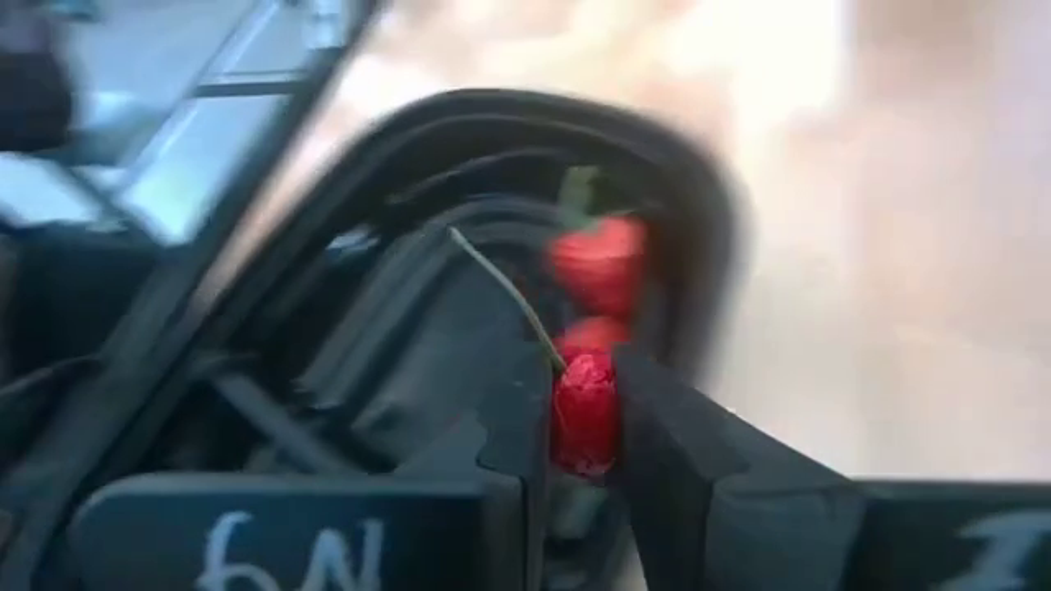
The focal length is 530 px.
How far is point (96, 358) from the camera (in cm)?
24.3
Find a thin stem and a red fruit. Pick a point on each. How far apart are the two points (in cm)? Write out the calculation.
Thin stem: at (462, 240), depth ≈ 23.1 cm
Red fruit: at (596, 255), depth ≈ 19.0 cm
Offset across the image ≈ 5.4 cm
Depth offset = 23.1 − 19.0 = 4.1 cm
Total distance = √(offset across the image² + depth offset²) = √(5.4² + 4.1²) = 6.8 cm
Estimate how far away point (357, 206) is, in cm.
24.3
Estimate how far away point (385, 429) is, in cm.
19.7
